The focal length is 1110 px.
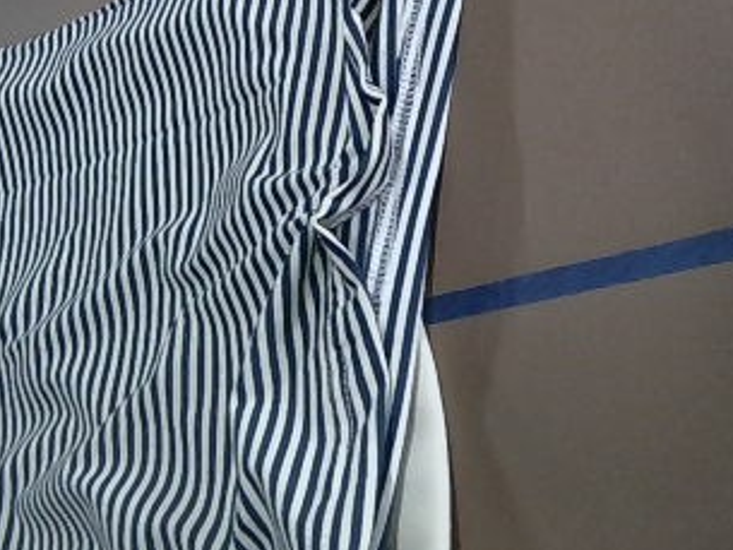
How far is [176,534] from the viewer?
0.38 meters

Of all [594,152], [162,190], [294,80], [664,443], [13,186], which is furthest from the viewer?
[13,186]

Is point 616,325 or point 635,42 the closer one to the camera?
point 616,325

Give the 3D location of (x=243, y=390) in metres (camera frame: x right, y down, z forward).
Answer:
(-0.041, 0.038, 0.376)

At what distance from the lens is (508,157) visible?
36.8cm

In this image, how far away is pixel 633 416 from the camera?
12.30 inches

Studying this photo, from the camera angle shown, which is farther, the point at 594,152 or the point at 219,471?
the point at 219,471

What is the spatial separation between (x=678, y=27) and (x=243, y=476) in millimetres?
196

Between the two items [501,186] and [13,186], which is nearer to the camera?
[501,186]

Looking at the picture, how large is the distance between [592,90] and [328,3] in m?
0.13

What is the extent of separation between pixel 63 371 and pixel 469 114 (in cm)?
20.1

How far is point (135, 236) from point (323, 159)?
0.353 feet

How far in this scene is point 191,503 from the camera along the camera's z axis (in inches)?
15.33

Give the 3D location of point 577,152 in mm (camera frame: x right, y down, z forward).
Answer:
(68, -39, 351)

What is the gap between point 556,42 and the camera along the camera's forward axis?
369 millimetres

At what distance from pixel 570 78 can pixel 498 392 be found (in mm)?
106

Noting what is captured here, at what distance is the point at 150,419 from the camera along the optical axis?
16.24 inches

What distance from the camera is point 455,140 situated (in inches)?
15.16

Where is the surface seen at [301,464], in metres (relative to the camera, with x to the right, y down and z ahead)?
(-0.020, 0.059, 0.347)

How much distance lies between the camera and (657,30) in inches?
13.60

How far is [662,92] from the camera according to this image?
1.108ft

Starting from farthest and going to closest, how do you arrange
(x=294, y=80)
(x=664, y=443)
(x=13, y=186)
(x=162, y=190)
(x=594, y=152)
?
(x=13, y=186) > (x=162, y=190) > (x=294, y=80) > (x=594, y=152) > (x=664, y=443)

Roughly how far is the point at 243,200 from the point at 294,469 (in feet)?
0.37
